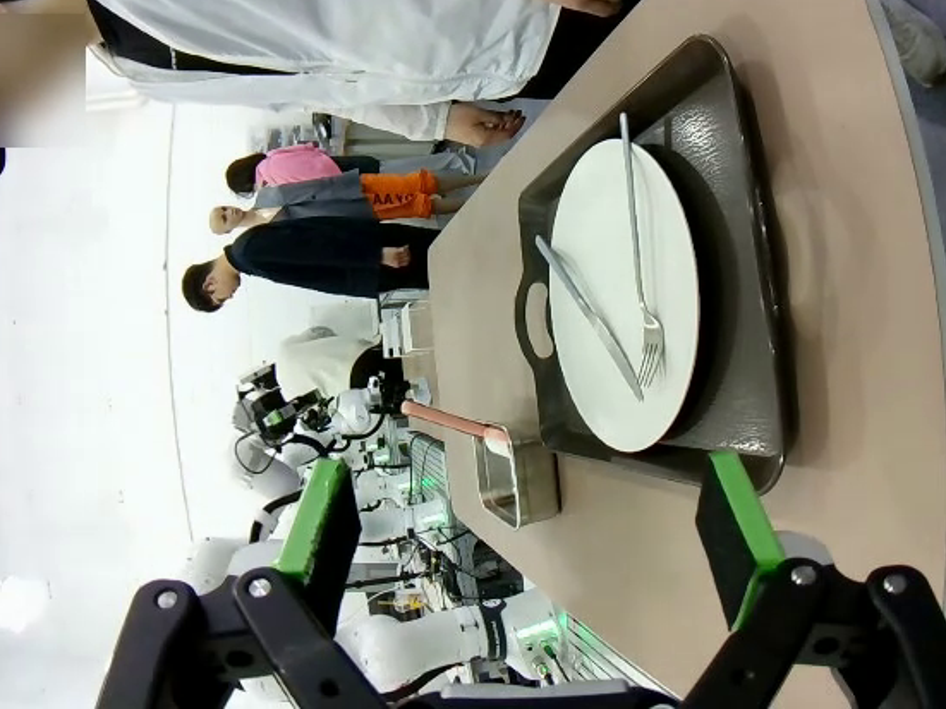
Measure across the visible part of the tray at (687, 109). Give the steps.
Real size ≈ 29.8 cm
Opposite edges: (625, 96), (667, 477)
Apparent size = √((667 - 625)² + (477 - 96)²) = 383 px
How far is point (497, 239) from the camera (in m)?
0.881
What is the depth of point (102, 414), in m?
4.004
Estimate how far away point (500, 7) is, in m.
0.711
